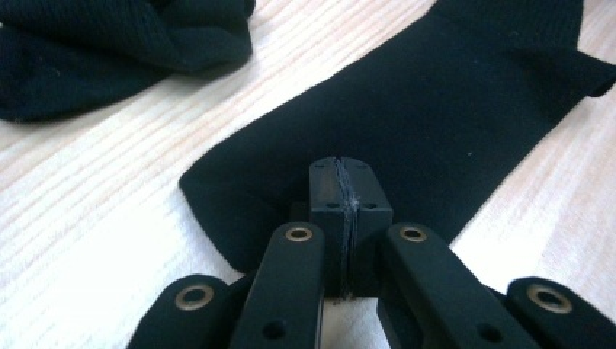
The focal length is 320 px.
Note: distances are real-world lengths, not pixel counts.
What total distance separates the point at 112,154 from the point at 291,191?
7.3 cm

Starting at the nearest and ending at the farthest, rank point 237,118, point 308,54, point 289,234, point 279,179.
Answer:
point 289,234, point 279,179, point 237,118, point 308,54

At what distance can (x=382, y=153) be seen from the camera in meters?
0.112

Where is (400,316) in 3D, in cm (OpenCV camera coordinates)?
(2.0, 3.1, 6.7)

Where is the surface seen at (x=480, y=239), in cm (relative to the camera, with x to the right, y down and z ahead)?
(6.2, 2.3, 11.2)

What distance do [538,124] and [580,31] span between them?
0.254 feet

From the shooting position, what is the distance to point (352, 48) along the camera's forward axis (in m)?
0.156

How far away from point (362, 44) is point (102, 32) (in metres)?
0.113

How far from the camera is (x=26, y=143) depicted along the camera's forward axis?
11.9cm

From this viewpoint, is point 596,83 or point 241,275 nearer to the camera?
point 241,275

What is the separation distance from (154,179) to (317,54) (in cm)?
9.3

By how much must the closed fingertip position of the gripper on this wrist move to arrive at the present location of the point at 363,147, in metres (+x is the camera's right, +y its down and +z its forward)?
(0.010, -0.016, 0.001)

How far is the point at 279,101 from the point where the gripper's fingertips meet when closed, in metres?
0.050

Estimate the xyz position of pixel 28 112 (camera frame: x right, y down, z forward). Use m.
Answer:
(-0.105, -0.023, 0.118)

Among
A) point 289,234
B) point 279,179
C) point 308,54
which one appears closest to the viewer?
point 289,234

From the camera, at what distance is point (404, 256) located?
65 mm

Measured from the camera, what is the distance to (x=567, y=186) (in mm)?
125

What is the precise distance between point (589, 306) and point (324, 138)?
3.17 inches

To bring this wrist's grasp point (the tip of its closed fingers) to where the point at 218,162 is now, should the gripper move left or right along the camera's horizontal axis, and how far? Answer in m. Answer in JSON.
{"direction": "left", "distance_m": 0.039}

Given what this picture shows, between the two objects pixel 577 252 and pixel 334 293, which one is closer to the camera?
pixel 334 293

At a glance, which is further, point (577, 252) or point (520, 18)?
point (520, 18)

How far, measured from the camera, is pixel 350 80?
141mm

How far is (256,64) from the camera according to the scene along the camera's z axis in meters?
0.146

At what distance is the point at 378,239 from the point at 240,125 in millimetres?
77

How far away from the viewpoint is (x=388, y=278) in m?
0.073

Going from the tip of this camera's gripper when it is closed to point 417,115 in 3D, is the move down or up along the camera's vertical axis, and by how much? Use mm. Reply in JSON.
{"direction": "up", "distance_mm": 30}

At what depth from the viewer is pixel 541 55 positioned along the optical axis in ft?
0.479
